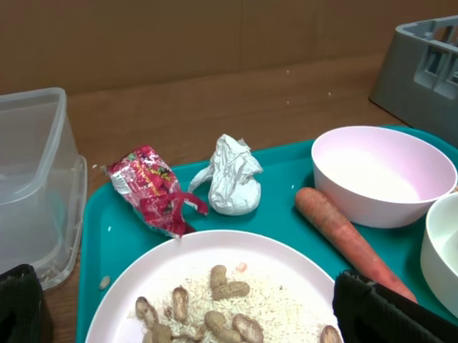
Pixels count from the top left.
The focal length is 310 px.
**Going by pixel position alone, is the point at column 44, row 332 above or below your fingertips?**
The point at column 44, row 332 appears below the fingertips in the photo.

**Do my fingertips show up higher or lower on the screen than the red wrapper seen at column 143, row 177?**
The fingertips are lower in the photo.

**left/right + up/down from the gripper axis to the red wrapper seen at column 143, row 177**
Aligning the claw with the red wrapper seen at column 143, row 177 in the gripper's frame takes 1.8in to the left and 3.0in down.

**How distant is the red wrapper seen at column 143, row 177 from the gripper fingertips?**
Close to 9.2in.

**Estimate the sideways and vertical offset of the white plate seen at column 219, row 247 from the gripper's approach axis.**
The gripper should go 1.1in to the right and 4.2in down.

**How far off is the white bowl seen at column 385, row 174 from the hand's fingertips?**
The white bowl seen at column 385, row 174 is 12.0in away.

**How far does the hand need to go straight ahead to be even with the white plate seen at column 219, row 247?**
5.7in or so.

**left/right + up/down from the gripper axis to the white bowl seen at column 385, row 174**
Aligning the claw with the white bowl seen at column 385, row 174 in the gripper's own frame takes 8.0in to the right and 2.8in down.

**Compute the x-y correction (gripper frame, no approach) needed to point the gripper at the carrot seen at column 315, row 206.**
To center the carrot seen at column 315, row 206 on the tool axis, the gripper moves 4.5in to the right and 3.1in down.

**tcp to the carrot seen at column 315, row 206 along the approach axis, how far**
I'd say 6.6in.

